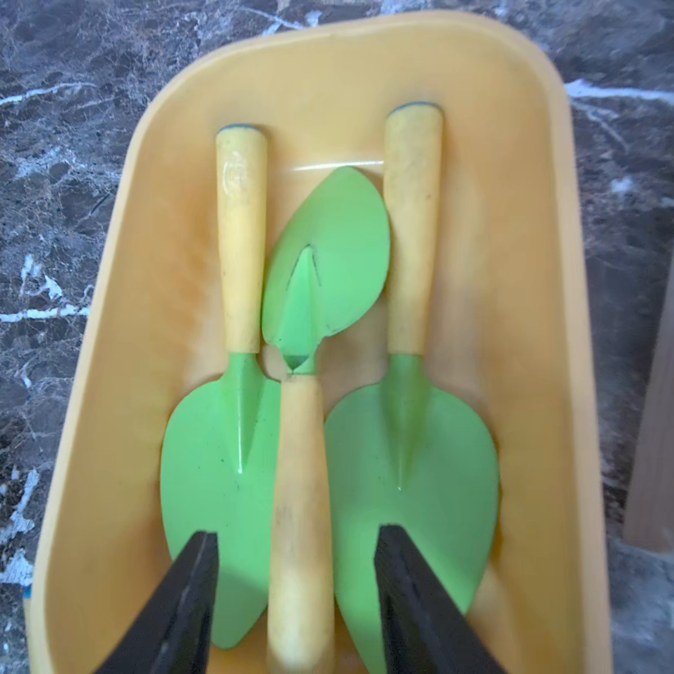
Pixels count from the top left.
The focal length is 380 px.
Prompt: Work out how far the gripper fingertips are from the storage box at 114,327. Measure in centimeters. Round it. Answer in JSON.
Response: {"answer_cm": 11}

